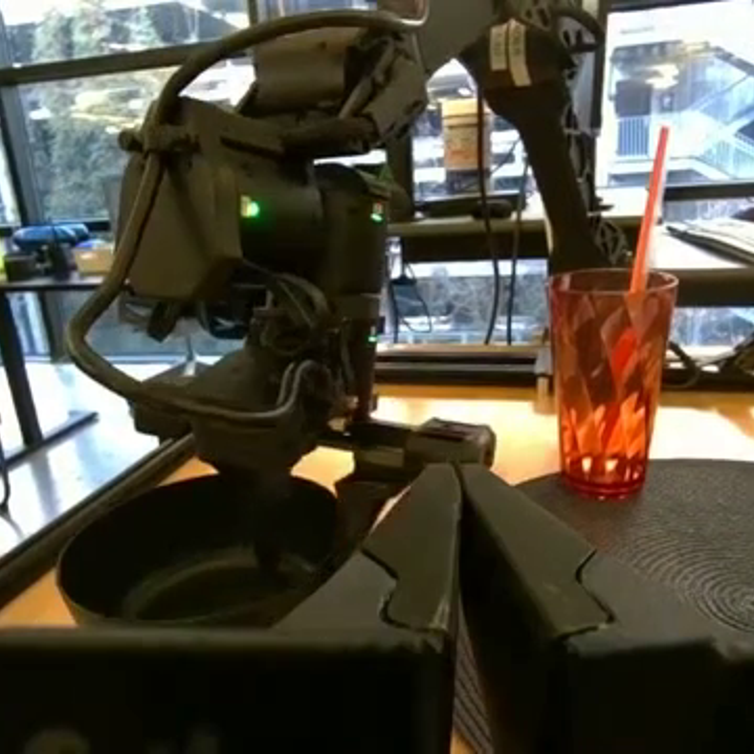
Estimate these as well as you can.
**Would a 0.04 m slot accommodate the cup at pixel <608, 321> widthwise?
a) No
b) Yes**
a) No

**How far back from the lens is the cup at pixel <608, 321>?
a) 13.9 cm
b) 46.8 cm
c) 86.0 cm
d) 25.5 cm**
b) 46.8 cm

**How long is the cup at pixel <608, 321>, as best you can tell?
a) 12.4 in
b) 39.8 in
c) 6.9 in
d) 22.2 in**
c) 6.9 in

